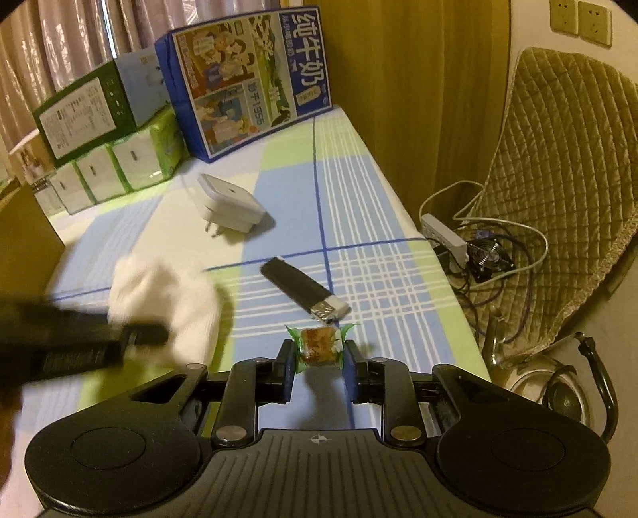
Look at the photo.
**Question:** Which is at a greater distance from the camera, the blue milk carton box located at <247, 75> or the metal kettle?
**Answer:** It's the blue milk carton box.

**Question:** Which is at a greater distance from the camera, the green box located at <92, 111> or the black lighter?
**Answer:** It's the green box.

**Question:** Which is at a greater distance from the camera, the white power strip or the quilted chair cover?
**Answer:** It's the white power strip.

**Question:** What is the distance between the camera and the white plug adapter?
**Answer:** Looks like 25.1 cm.

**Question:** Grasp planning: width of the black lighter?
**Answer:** 2.4 cm

